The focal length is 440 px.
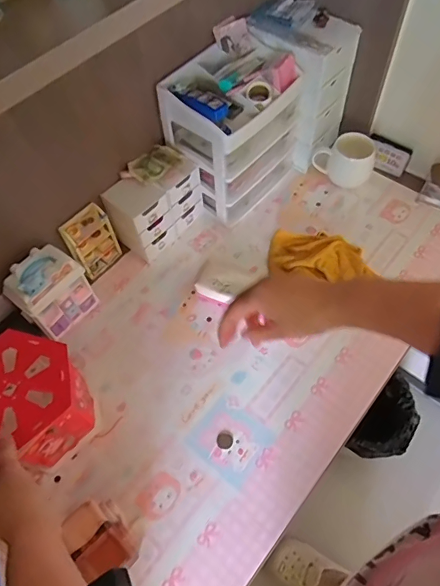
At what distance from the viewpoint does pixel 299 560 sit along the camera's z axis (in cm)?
123.0

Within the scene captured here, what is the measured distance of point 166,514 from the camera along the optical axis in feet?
2.00

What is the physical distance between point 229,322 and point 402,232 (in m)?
0.51

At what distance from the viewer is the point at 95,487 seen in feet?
2.08

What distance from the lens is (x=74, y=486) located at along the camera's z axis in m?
0.64

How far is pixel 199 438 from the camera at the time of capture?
661mm

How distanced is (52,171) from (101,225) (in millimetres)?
134

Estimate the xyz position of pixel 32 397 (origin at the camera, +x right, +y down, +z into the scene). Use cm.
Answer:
(-24.2, 13.4, 57.2)

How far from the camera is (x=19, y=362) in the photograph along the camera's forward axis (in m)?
0.60

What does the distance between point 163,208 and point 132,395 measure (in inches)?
12.50

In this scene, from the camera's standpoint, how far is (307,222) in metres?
0.86

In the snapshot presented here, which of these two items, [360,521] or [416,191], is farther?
[360,521]

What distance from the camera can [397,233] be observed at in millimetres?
851

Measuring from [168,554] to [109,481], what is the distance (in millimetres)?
126

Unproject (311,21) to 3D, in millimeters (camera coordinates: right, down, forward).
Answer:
(162, -480, 783)

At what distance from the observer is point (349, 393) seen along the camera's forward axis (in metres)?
0.68

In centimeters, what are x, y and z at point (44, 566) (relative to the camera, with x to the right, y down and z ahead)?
(-14.9, 23.2, 37.6)

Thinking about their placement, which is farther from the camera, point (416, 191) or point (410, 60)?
point (416, 191)

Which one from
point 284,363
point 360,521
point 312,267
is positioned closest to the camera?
point 284,363

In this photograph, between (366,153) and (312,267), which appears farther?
(366,153)

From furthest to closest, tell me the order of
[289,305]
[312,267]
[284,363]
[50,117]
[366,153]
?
[366,153] → [312,267] → [284,363] → [50,117] → [289,305]

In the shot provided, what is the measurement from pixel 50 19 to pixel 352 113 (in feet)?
2.37

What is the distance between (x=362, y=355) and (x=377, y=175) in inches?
17.23
